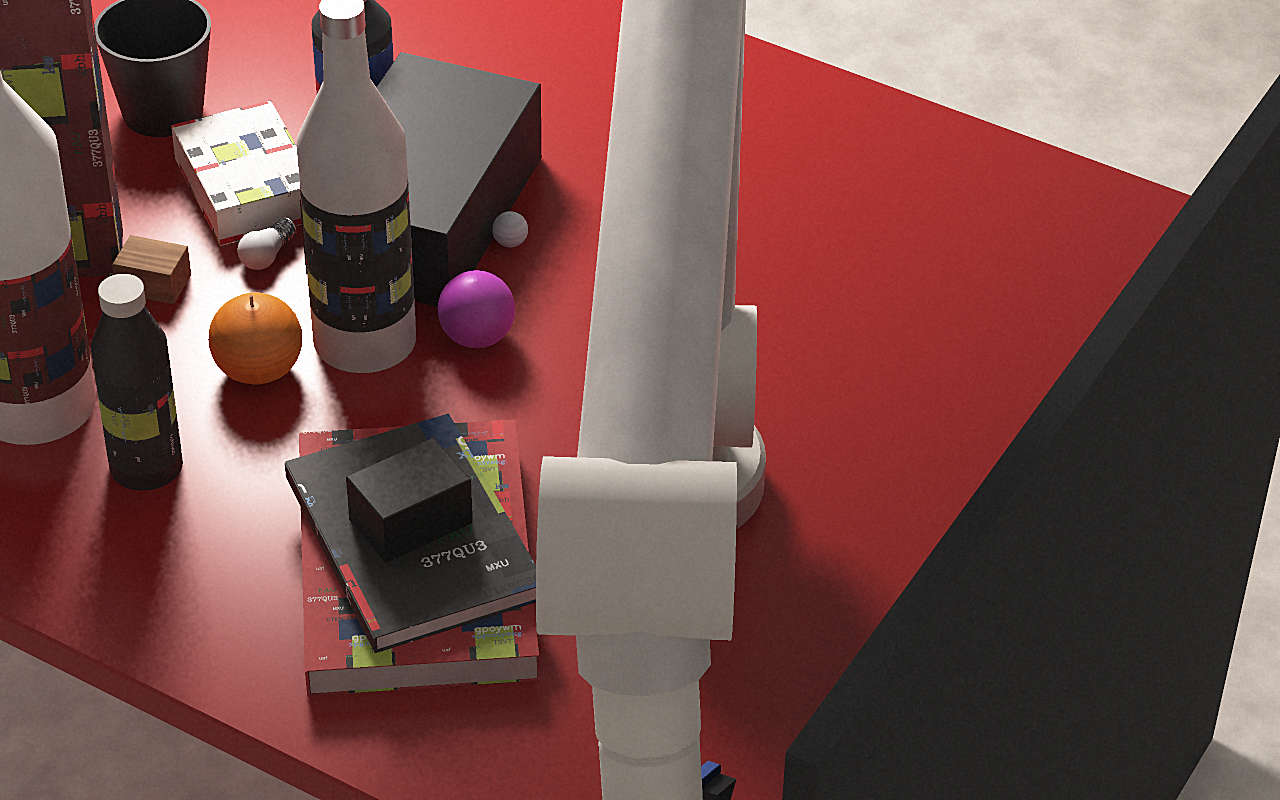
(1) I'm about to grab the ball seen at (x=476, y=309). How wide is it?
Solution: around 0.06 m
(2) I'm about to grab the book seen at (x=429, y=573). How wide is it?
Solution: around 0.13 m
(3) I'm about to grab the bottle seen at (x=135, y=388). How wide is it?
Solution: around 0.05 m
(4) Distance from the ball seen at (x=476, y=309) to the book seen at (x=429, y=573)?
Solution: around 0.26 m
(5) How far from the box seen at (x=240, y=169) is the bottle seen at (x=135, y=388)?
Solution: around 0.32 m
